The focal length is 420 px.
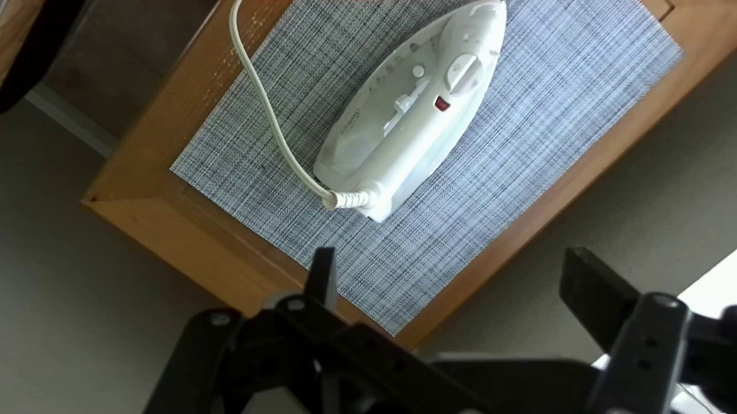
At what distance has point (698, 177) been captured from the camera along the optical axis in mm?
441

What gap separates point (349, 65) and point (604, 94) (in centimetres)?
27.1

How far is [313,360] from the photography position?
0.330 feet

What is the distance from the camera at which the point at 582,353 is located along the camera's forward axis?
429 millimetres

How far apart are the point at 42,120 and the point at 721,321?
3.945 ft

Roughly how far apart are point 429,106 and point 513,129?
0.167m

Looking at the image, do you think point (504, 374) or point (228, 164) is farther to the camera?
point (228, 164)

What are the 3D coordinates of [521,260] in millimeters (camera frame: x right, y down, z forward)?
(194, 67, 547)

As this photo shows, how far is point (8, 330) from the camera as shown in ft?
1.679

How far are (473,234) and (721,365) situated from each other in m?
0.389

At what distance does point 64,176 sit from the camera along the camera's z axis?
83.9 cm

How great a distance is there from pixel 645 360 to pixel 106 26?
1208 mm

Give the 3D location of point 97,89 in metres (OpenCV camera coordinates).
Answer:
(-0.676, -0.296, 1.041)

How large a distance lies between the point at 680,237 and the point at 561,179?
0.412ft

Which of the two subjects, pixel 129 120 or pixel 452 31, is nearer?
pixel 452 31

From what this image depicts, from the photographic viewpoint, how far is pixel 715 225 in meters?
0.400

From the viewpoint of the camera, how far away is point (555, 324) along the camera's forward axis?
0.470m

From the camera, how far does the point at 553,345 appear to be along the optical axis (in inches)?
18.00

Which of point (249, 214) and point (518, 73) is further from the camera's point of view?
point (249, 214)

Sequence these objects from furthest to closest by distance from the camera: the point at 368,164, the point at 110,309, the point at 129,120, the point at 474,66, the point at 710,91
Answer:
the point at 129,120, the point at 110,309, the point at 710,91, the point at 368,164, the point at 474,66

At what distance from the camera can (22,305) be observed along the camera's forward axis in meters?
0.547

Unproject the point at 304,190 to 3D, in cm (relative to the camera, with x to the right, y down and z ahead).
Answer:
(-7.6, -2.2, 48.2)

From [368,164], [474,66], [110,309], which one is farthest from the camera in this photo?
[110,309]
